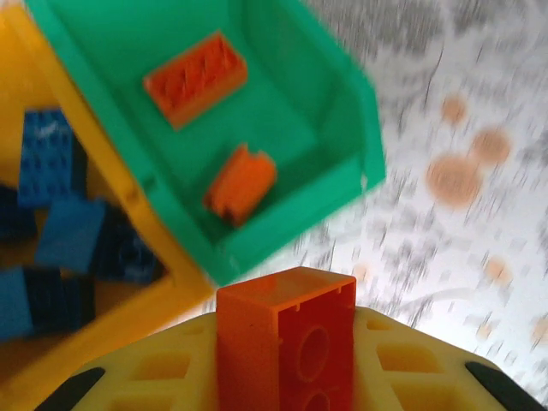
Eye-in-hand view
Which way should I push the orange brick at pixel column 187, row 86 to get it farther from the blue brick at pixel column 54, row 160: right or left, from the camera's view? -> Right
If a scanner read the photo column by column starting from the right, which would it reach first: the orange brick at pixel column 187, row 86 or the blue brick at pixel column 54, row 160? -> The orange brick
